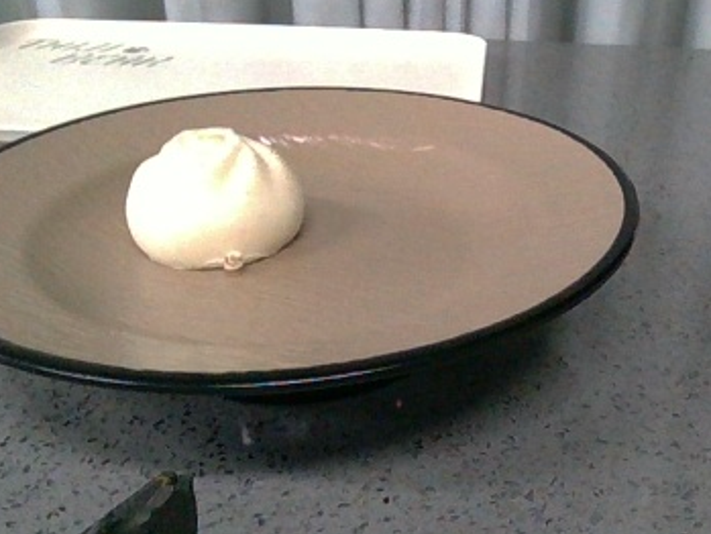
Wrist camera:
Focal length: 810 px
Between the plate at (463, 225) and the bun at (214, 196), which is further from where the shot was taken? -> the plate
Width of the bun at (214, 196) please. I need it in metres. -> 0.056m
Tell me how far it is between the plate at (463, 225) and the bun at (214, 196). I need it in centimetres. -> 8.9cm
